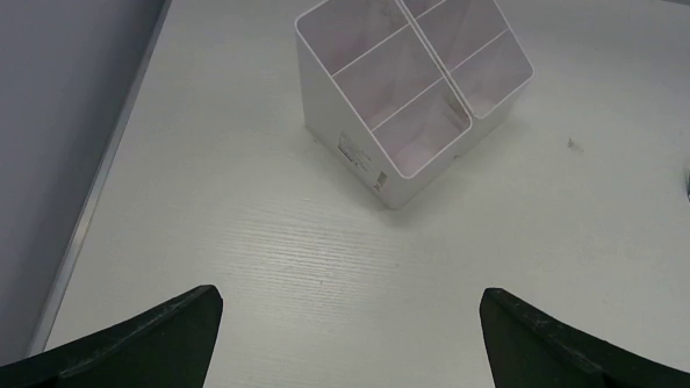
1. How much reach is still needed along the approach axis to get level with the white divided box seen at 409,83?
A. 0.319 m
B. 0.464 m
C. 0.985 m
D. 0.676 m
A. 0.319 m
2. Tell me whether the white divided container seen at 450,5 sits left of the fingers.
A. No
B. Yes
A. No
3. fingertips to the white divided container seen at 450,5, forward component along the tool axis only?
A. 0.586 m
B. 0.360 m
B. 0.360 m
